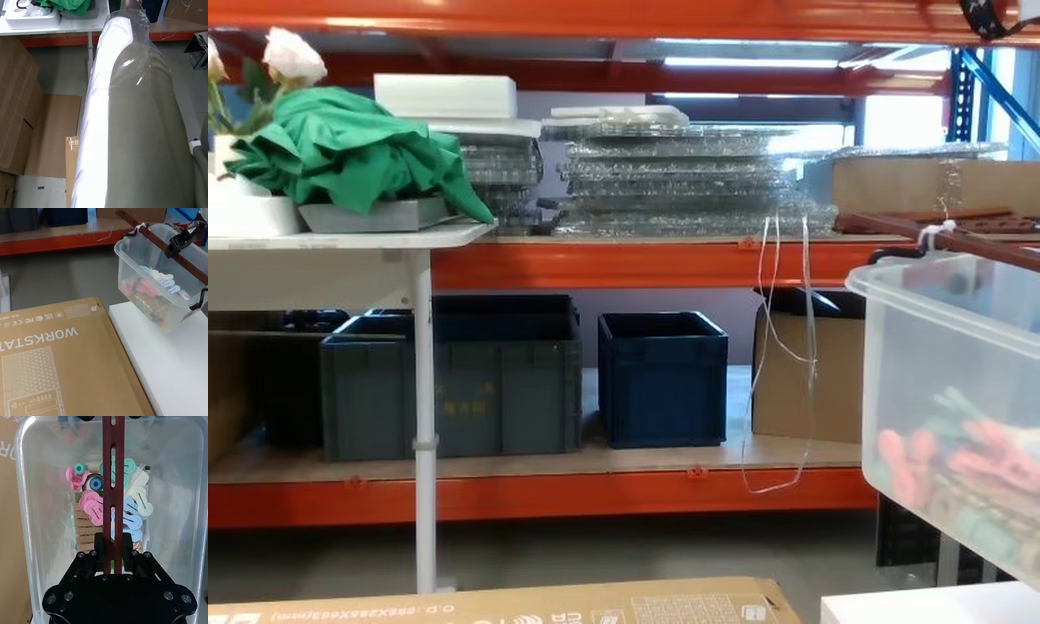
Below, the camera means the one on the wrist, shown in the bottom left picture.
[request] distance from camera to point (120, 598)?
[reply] The camera sees point (120, 598) at a depth of 10.7cm.
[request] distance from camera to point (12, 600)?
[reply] The camera sees point (12, 600) at a depth of 48.5cm.
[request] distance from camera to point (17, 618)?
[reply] The camera sees point (17, 618) at a depth of 48.8cm.
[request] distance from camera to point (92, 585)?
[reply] The camera sees point (92, 585) at a depth of 11.6cm.
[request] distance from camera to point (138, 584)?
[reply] The camera sees point (138, 584) at a depth of 11.7cm.
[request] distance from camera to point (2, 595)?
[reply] The camera sees point (2, 595) at a depth of 48.3cm.
